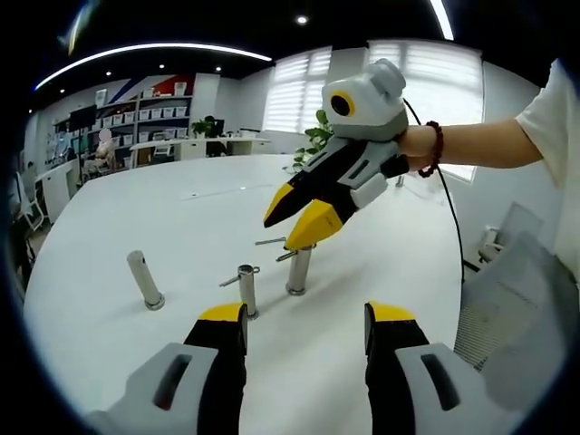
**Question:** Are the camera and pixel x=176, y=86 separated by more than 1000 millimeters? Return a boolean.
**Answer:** true

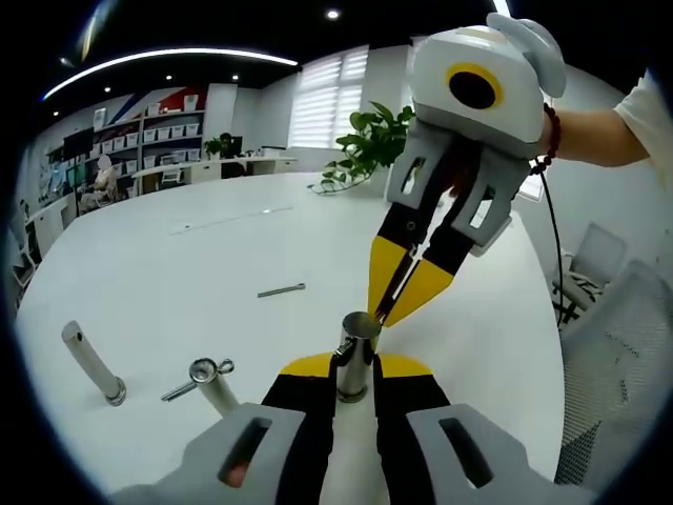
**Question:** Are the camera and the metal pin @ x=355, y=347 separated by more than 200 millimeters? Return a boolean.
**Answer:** false

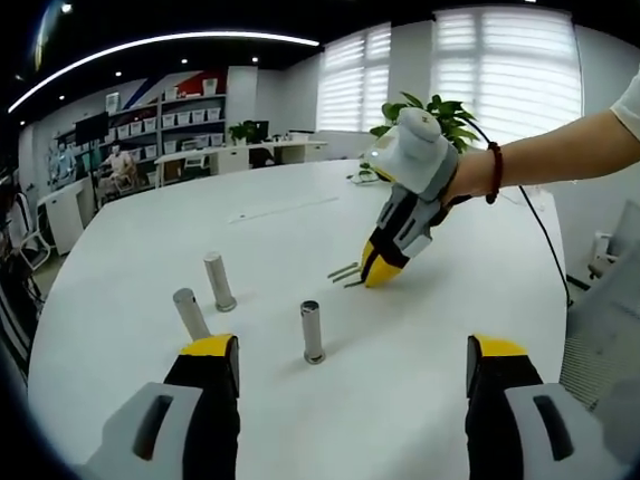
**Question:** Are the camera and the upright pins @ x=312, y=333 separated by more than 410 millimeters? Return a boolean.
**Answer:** false

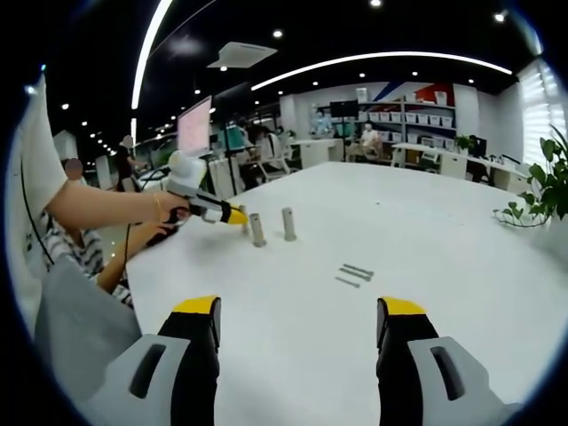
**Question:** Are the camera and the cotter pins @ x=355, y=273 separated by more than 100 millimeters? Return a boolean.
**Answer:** true

